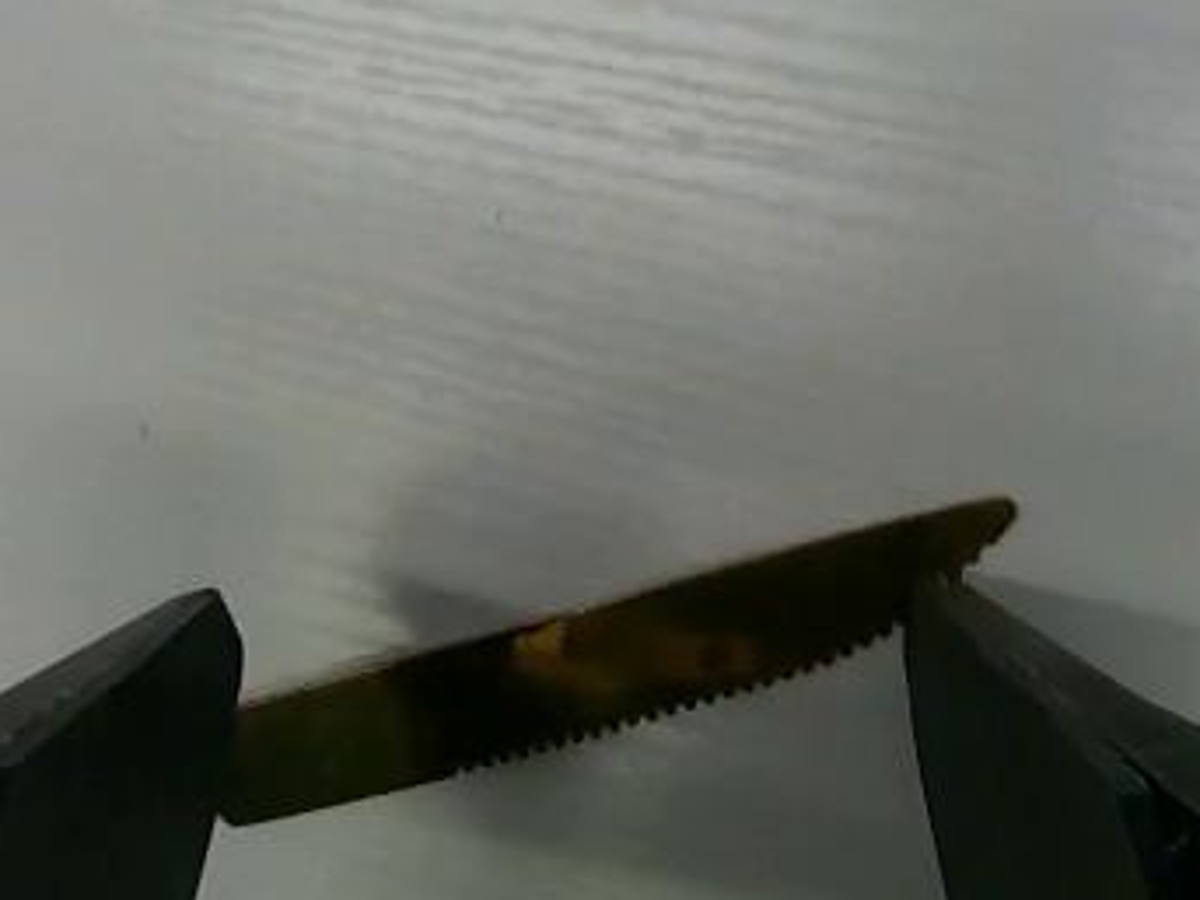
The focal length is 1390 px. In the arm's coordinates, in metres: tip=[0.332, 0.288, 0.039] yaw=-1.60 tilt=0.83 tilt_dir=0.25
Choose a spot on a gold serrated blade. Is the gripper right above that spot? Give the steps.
Gold serrated blade: at (613, 649)
Spot straight below the gripper: (602, 600)
Error right in the picture: about 0.002 m
Error up in the picture: about -0.006 m
Picture right, in the arm's axes = (cos(yaw), sin(yaw)) = (cos(-1.60), sin(-1.60)) = (-0.029, -1.000)
Picture up, in the arm's axes = (-sin(yaw), cos(yaw)) = (1.000, -0.029)
Move = error right * picture right + error up * picture up = 0.002 * (-0.029, -1.000) + (-0.006) * (1.000, -0.029) = (-0.006, -0.002) m
Target = tip + move = (0.332, 0.288) + (-0.006, -0.002) = (0.326, 0.286) m
Distance to move = sqrt((-0.006)^2 + (-0.002)^2) = 0.006 m
Lined up (within 0.02 m)? 0.006 < 0.02, so yes
